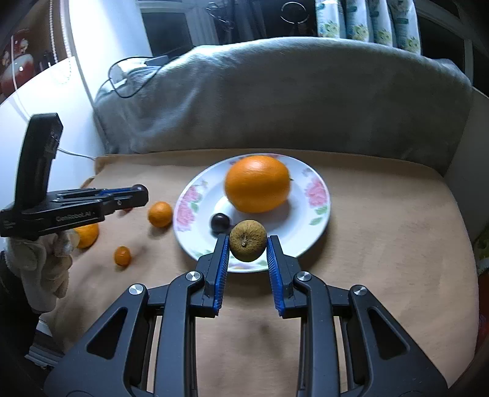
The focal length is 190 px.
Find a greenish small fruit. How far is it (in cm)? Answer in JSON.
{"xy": [248, 234], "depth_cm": 11.5}
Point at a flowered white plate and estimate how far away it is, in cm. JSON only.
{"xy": [299, 221], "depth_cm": 19.5}
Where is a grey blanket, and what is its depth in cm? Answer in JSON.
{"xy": [291, 92], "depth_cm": 22.4}
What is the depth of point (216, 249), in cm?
10.3
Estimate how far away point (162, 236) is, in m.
0.23
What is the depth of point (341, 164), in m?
0.25
